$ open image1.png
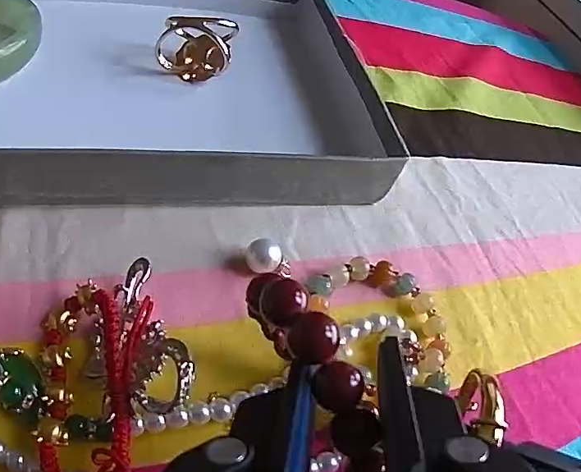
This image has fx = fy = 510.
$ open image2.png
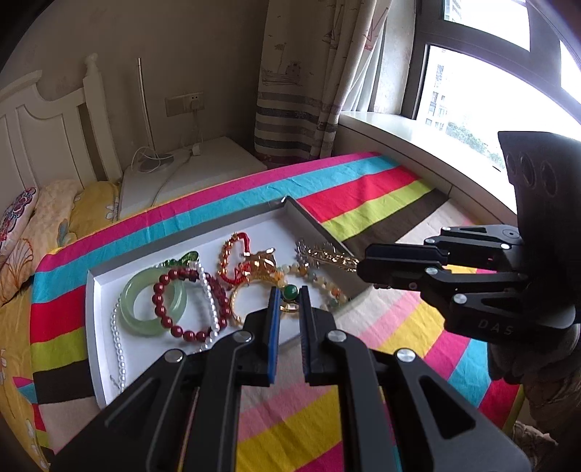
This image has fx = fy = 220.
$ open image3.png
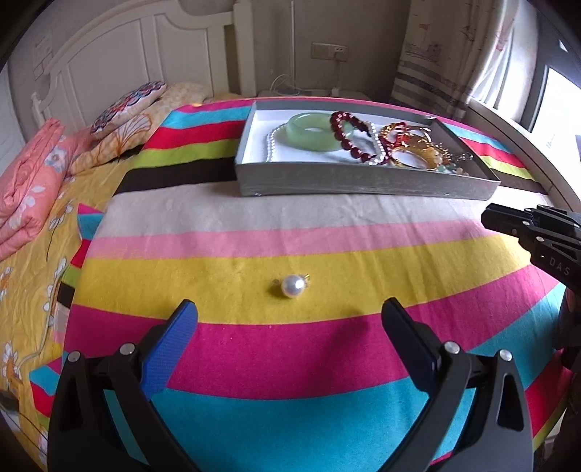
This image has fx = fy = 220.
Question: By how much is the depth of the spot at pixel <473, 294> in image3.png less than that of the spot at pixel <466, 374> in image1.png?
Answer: 71 mm

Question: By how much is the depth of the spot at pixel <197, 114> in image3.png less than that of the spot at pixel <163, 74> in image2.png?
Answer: 294 mm

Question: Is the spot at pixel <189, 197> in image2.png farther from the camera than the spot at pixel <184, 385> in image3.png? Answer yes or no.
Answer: yes

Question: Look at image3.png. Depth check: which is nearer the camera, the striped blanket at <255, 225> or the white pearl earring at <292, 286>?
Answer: the white pearl earring

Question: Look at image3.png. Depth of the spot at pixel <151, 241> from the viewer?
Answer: about 156 mm

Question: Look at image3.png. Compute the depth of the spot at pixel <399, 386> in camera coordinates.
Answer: about 94 mm

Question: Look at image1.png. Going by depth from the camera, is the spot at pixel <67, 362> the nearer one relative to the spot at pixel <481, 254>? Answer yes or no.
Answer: yes

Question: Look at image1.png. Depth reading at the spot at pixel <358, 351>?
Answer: about 184 mm

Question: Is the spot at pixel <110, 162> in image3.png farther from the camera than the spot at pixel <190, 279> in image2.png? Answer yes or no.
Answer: yes

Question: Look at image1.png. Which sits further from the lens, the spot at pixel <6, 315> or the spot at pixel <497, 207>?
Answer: the spot at pixel <497, 207>

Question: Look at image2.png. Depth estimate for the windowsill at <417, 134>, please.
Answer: about 545 mm

